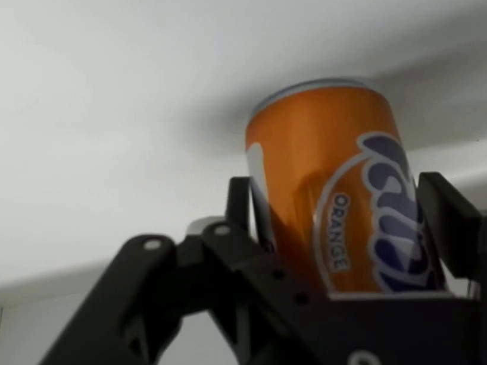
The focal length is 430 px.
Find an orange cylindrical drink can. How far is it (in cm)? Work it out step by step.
Pixel: (338, 182)
Endpoints: (263, 212), (411, 172)
Size in the image = sqrt((411 - 263)^2 + (212 - 172)^2) = 153 px
Physical size: about 5.1 cm
Depth = focal length * physical size / size in the image = 430 * 5.1 / 153 = 14.3 cm
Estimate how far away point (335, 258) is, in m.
0.127
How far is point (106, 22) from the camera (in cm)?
11.2
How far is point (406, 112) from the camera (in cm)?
17.1
